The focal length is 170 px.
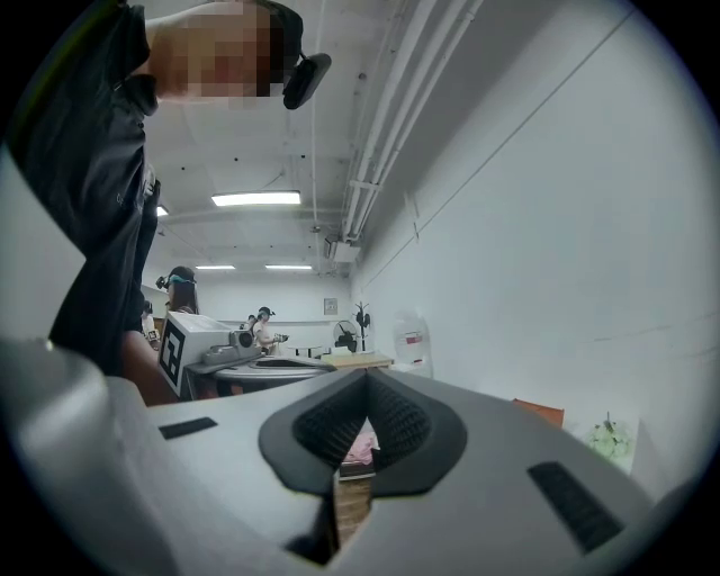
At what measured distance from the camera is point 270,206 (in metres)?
2.73

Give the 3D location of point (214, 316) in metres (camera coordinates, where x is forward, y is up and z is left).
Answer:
(4.347, -1.034, 4.625)

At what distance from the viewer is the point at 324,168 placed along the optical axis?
7.303 feet

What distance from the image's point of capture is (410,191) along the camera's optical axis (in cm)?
169.7

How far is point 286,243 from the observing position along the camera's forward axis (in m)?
3.89

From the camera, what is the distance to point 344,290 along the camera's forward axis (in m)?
5.41

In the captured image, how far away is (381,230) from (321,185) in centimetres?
125.3

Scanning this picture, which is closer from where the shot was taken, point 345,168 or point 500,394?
point 500,394

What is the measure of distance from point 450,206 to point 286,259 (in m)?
4.16

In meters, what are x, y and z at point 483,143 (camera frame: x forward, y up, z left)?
(0.731, 0.867, -0.752)

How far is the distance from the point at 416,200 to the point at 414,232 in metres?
0.33

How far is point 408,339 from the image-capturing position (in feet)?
4.54

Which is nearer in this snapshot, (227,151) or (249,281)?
(227,151)

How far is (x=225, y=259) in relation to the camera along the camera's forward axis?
13.182ft

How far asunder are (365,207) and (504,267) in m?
1.68

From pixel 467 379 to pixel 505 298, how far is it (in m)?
0.60

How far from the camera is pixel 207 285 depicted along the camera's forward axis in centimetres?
445.7

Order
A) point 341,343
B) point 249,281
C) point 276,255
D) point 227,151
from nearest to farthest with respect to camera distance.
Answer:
point 227,151 → point 341,343 → point 276,255 → point 249,281

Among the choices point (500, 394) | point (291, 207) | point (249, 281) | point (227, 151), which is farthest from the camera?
point (249, 281)

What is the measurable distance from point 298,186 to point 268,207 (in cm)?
76.2

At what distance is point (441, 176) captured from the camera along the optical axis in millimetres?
1173

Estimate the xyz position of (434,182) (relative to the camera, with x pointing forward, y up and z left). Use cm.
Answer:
(127.6, 87.4, -63.7)

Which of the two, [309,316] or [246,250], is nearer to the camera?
[246,250]
